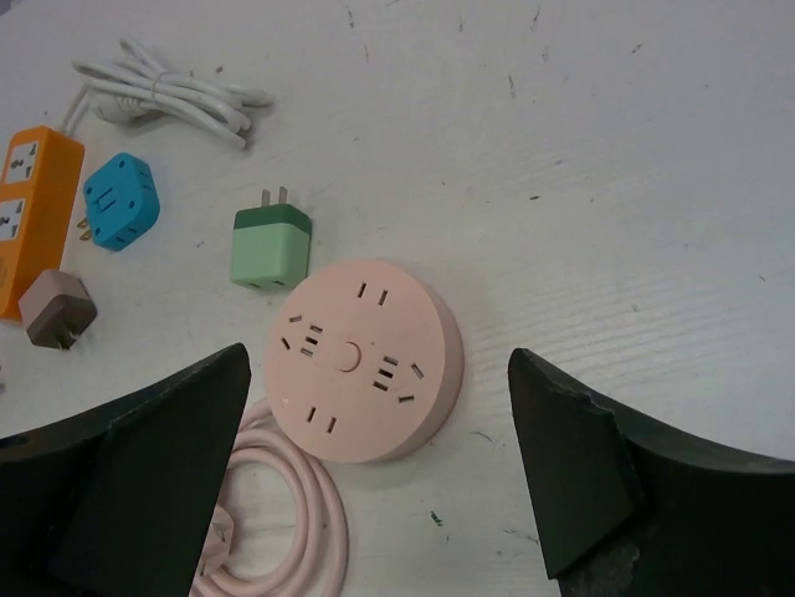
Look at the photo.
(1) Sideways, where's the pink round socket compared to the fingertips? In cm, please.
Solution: left 0.9 cm
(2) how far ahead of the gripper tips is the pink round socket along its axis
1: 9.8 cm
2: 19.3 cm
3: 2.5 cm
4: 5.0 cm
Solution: 4
